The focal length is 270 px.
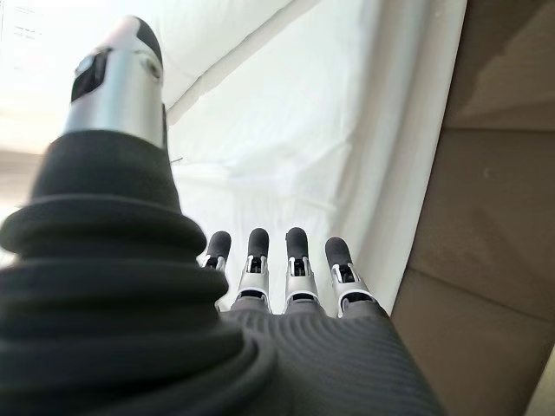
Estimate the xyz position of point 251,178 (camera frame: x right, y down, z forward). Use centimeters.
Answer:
(-1.4, -2.4, 46.1)

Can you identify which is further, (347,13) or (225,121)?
(225,121)

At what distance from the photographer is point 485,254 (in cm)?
35.4

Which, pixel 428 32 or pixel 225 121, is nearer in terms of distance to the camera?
pixel 428 32

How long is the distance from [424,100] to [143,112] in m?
0.405

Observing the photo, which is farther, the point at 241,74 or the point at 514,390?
the point at 241,74

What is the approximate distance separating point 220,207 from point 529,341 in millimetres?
463

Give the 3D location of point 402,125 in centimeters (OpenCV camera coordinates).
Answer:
(19.2, -9.0, 36.8)

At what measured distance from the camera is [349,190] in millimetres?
353

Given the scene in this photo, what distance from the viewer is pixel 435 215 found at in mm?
395

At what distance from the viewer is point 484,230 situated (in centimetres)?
35.6

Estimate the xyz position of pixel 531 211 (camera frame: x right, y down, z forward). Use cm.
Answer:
(31.9, 2.3, 32.5)

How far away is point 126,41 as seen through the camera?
0.275ft

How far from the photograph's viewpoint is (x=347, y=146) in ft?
1.118

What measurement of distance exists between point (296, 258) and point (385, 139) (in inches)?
10.76

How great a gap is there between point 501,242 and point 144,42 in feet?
1.429

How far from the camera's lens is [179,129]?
694mm

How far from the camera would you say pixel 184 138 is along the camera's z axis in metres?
0.675

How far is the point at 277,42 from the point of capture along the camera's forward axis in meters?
0.420

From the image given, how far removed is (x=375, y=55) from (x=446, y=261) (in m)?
0.291

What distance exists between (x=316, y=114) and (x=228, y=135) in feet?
0.676
